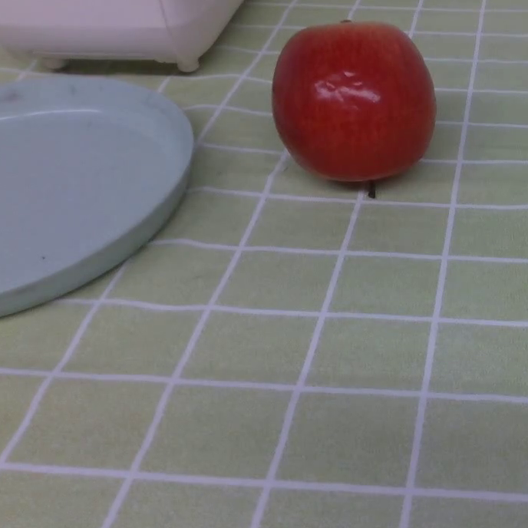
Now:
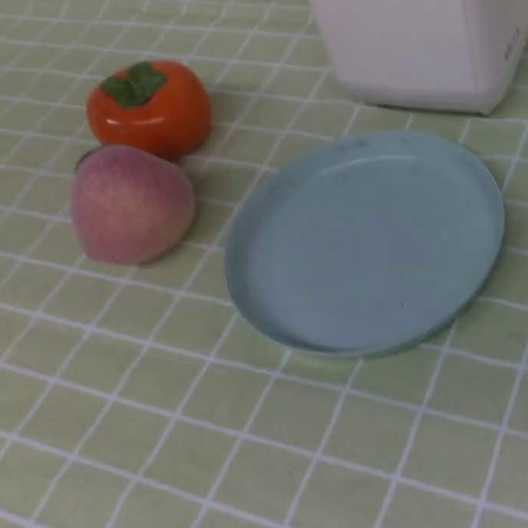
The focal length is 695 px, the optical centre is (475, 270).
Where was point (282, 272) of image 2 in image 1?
out of view
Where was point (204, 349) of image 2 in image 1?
out of view
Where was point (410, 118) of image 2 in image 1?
[93, 80]
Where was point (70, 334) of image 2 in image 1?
out of view
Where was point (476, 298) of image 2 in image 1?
[155, 241]
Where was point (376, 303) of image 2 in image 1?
[6, 258]
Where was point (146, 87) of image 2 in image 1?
out of view
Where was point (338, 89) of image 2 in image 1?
[4, 60]
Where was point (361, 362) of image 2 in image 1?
out of view
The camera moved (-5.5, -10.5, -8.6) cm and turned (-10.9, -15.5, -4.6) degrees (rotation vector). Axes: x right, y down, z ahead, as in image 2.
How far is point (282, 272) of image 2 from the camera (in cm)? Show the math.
Same point in image 1: out of view, so can't triangulate
Depth ~ 46.6 cm
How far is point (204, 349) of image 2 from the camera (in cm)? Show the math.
Same point in image 1: out of view, so can't triangulate
Depth ~ 44.5 cm
